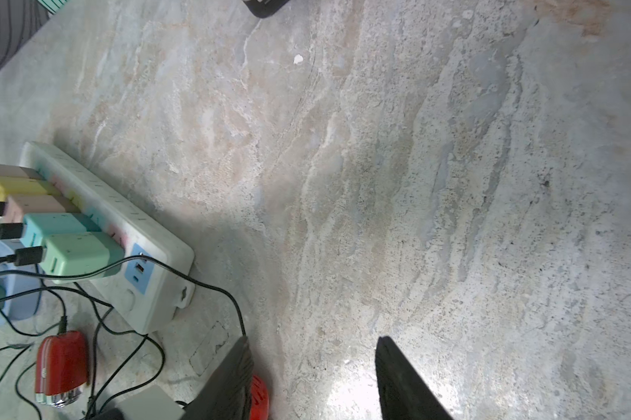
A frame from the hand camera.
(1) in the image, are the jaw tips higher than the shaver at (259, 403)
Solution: Yes.
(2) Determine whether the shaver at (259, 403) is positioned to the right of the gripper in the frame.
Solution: no
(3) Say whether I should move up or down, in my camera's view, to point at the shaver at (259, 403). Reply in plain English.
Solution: Down from the camera's view.
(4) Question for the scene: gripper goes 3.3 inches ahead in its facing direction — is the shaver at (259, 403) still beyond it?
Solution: no
